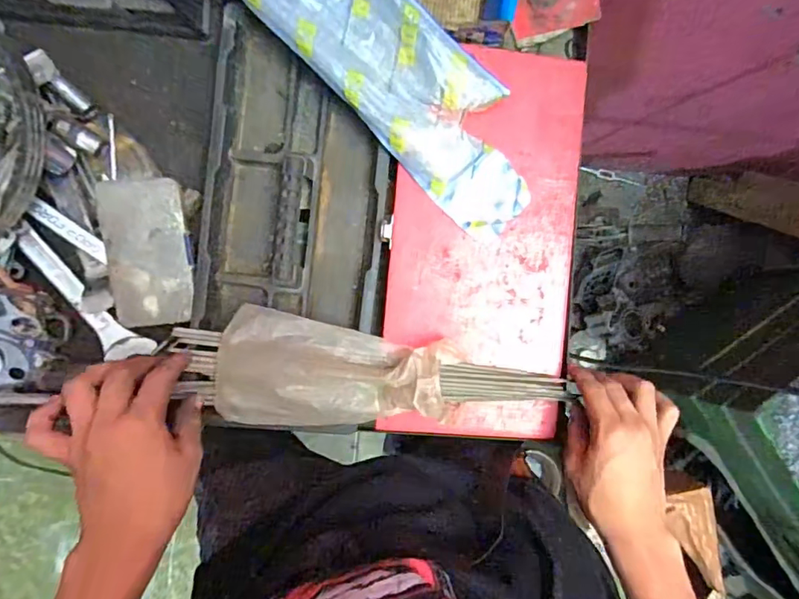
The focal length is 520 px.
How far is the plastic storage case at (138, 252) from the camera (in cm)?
47.2
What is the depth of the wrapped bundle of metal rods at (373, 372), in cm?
46.6
